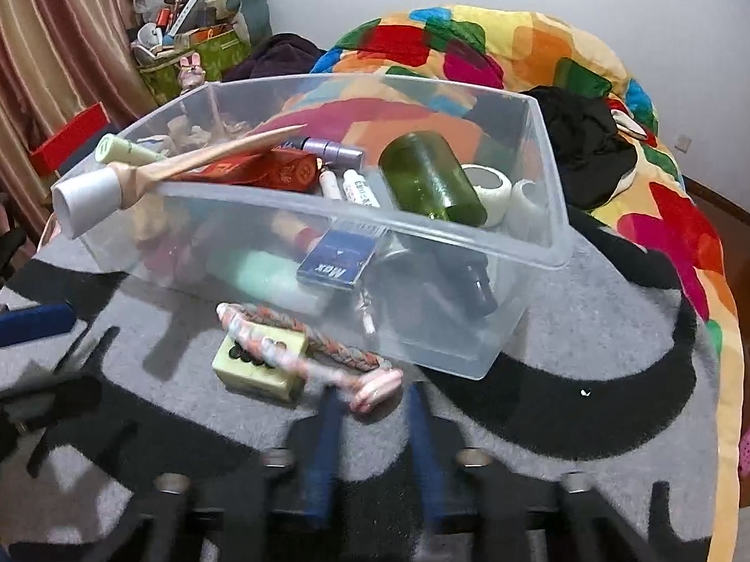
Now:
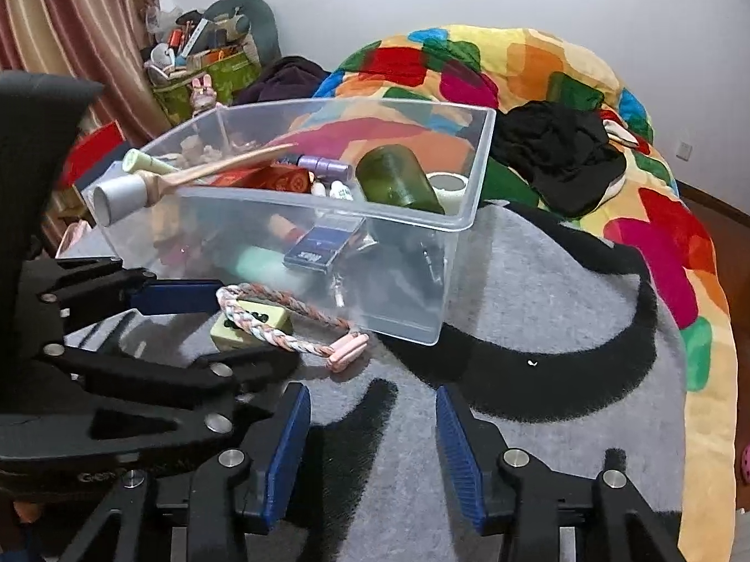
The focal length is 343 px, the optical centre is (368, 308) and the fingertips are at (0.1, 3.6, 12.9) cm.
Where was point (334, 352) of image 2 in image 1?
[362, 387]
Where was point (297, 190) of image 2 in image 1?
[304, 182]
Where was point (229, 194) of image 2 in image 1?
[223, 195]
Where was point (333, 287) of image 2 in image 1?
[360, 308]
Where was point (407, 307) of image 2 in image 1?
[447, 330]
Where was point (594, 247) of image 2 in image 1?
[632, 256]
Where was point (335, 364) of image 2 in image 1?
[363, 402]
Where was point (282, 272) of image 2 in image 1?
[295, 288]
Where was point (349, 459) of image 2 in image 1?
[396, 519]
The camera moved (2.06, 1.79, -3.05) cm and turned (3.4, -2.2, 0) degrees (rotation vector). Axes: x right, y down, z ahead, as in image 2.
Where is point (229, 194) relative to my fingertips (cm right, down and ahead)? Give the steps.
Match in image 1: (223, 195)
Lens distortion: too large to triangulate
Estimated depth ≈ 12.9 cm
Right of the camera ≈ -5.8 cm
Down from the camera ≈ -4.8 cm
Offset = (right, down, depth) - fingertips = (-5.8, -4.8, 12.9) - (0.1, 3.6, 12.9) = (-5.9, -8.4, 0.0) cm
Is that point where the fingertips would close? no
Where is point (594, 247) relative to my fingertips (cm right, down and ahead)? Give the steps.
Match in image 1: (632, 256)
Lens distortion: too large to triangulate
Estimated depth ≈ 18.5 cm
Right of the camera ≈ 14.6 cm
Down from the camera ≈ -4.0 cm
Offset = (right, down, depth) - fingertips = (14.6, -4.0, 18.5) - (0.1, 3.6, 12.9) = (14.5, -7.6, 5.6) cm
Is that point where the fingertips would close? no
